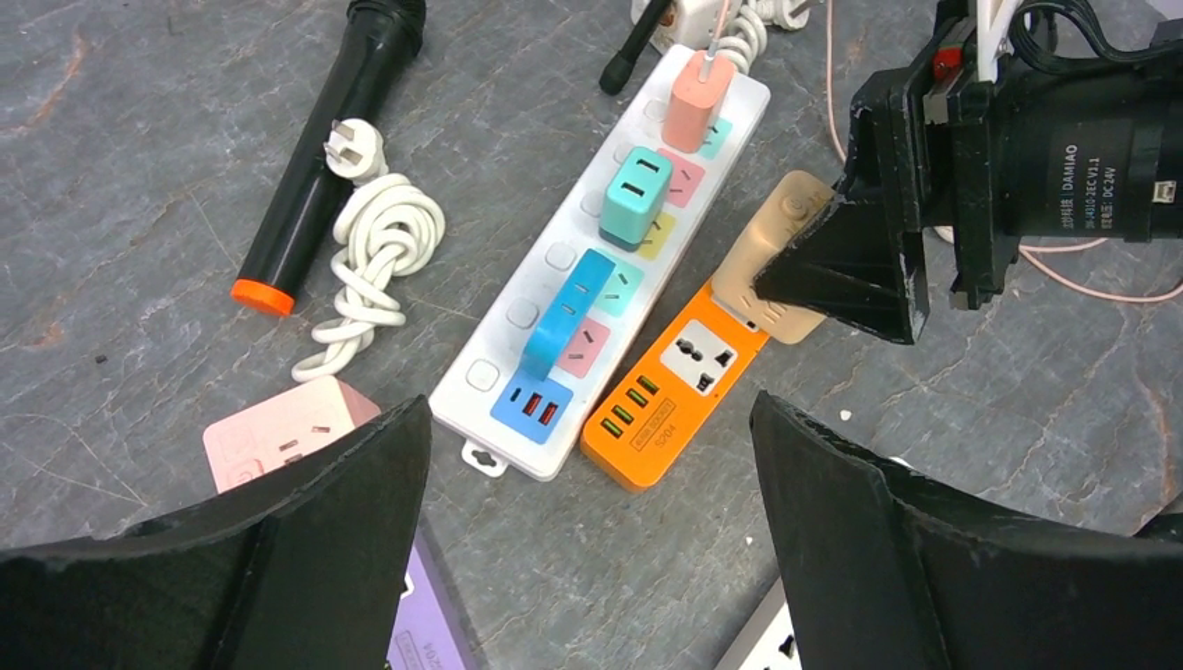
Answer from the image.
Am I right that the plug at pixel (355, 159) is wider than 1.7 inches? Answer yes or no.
No
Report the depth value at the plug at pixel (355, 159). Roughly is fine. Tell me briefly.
Maybe 14 inches.
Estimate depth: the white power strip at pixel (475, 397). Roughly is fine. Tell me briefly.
Around 13 inches.
